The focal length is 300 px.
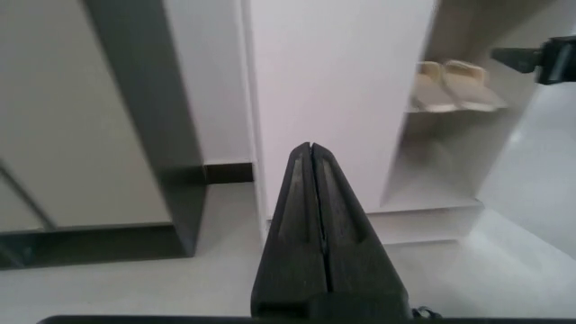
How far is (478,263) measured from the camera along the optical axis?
41.5cm

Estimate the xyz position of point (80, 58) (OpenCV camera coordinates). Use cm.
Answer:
(-16.3, -8.5, 23.1)

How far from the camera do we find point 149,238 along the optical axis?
1.385 feet

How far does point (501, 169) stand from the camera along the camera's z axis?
1.123 feet

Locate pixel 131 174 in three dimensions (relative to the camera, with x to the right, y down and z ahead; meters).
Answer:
(-0.164, 0.008, 0.310)

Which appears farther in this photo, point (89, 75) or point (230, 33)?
point (230, 33)

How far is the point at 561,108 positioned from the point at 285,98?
258 mm

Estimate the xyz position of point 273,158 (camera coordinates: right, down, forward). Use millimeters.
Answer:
(-15, -8, 310)

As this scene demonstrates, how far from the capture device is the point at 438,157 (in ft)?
1.459

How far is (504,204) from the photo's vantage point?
35.3 centimetres

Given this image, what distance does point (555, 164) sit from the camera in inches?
11.40

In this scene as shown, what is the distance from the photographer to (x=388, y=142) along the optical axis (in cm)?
31.0

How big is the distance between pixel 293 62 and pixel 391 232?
0.981 feet

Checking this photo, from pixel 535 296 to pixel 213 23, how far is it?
0.541 m

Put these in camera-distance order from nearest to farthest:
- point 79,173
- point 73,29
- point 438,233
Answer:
point 73,29 < point 79,173 < point 438,233

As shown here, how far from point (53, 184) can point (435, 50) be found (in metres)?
0.506

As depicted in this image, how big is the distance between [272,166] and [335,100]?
95 millimetres

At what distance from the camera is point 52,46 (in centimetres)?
22.4

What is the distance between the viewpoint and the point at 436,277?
1.312 feet

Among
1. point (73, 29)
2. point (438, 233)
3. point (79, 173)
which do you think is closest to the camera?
point (73, 29)

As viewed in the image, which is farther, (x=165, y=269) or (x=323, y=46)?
(x=165, y=269)

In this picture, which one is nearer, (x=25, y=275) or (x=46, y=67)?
(x=46, y=67)

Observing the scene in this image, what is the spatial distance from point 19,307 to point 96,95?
0.327m
